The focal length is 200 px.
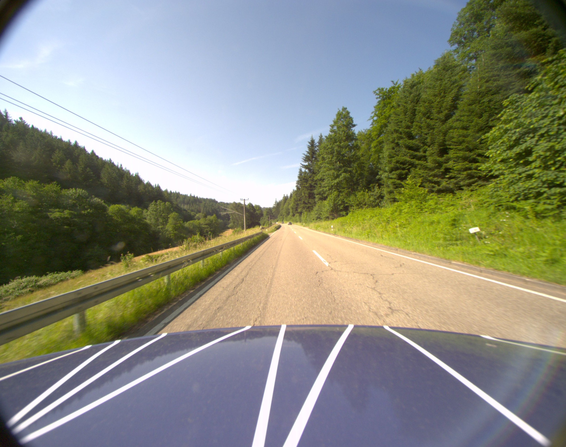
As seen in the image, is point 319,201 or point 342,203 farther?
point 319,201

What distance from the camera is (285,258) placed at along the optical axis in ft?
31.5

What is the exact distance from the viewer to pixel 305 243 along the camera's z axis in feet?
51.4

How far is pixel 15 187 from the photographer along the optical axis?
4776 centimetres

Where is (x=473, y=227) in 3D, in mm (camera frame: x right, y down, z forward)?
(7792, 87, 8191)

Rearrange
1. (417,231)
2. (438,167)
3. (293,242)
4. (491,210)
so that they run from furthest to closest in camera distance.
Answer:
1. (438,167)
2. (293,242)
3. (417,231)
4. (491,210)

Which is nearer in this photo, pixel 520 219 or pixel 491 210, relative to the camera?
pixel 520 219

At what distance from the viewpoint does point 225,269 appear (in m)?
7.67

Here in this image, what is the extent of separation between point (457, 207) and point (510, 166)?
133 inches

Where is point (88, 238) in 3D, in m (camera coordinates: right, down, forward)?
(-51.53, 3.46, 52.45)

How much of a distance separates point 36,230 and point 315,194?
7075 centimetres

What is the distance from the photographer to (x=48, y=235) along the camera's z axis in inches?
1717

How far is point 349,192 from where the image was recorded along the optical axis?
44.0 meters

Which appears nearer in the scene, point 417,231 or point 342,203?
point 417,231

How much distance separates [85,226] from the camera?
166ft

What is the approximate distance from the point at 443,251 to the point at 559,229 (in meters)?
2.78

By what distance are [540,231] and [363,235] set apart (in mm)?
9666

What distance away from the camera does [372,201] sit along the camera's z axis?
3615 centimetres

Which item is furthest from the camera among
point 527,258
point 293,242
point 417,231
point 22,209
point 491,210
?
point 22,209

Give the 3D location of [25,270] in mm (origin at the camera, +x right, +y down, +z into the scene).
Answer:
(-53252, 9155, 40894)

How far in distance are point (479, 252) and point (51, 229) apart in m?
72.7

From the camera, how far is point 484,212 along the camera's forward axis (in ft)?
26.6

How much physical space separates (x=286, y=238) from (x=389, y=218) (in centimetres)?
1025
